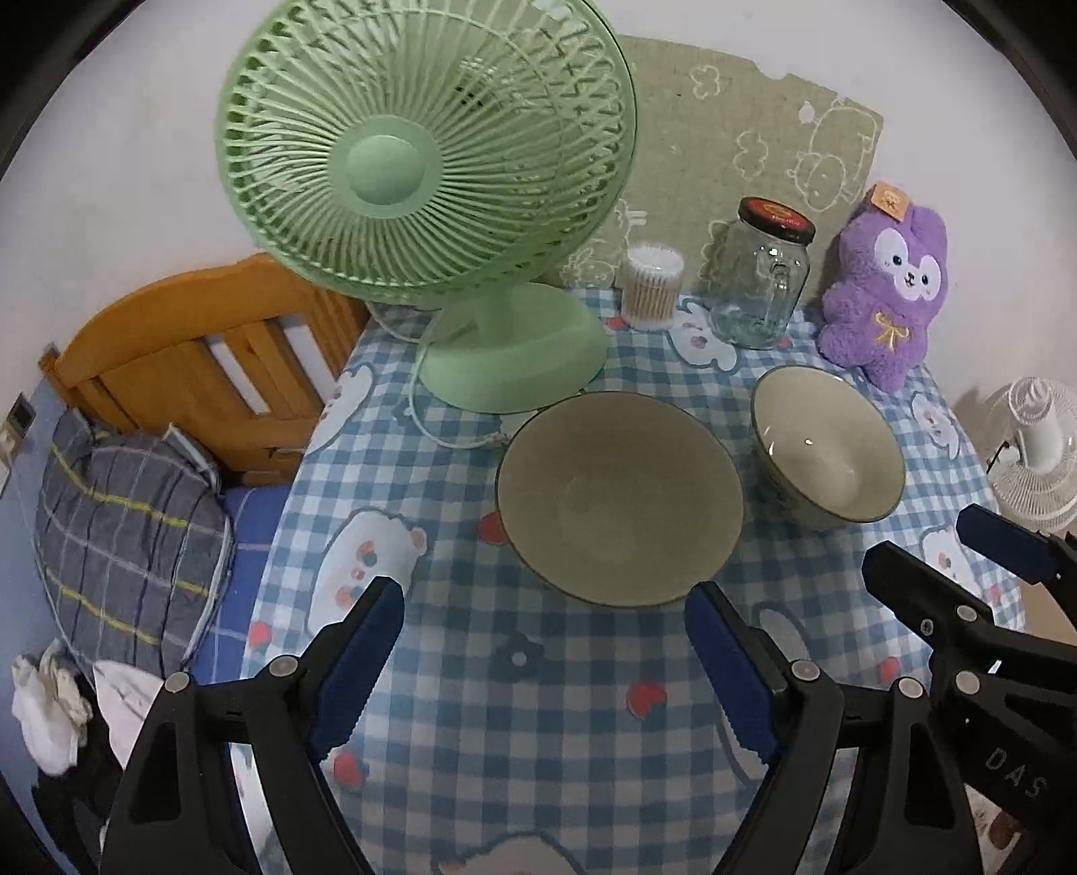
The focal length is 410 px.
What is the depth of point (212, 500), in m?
0.581
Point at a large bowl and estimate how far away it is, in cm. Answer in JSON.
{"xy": [618, 497], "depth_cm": 24.2}
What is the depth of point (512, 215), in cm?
16.3
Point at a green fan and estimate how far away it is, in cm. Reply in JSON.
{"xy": [428, 153], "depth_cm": 12.5}
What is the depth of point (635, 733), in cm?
19.3
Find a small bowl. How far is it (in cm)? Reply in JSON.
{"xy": [832, 457], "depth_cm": 25.9}
